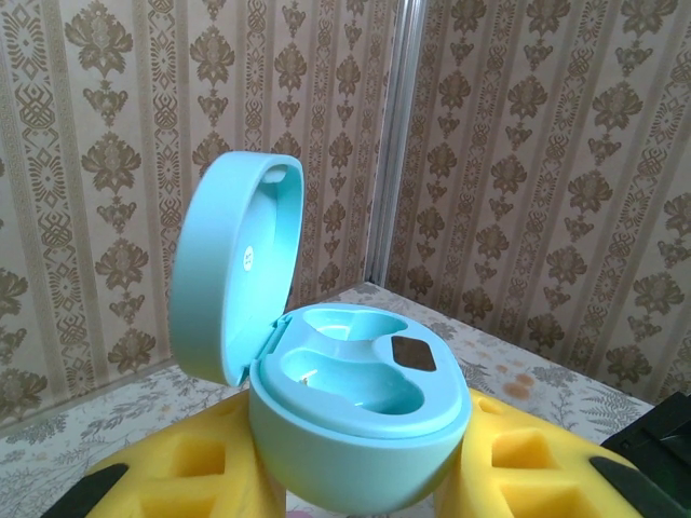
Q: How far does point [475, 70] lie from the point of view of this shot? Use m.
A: 0.778 meters
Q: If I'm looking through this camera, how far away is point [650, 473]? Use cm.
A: 17.2 centimeters
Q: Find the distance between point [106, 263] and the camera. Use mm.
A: 545 millimeters
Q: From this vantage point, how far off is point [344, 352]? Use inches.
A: 3.1 inches
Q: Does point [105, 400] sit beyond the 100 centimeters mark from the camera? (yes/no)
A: No
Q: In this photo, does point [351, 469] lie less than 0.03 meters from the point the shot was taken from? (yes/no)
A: No
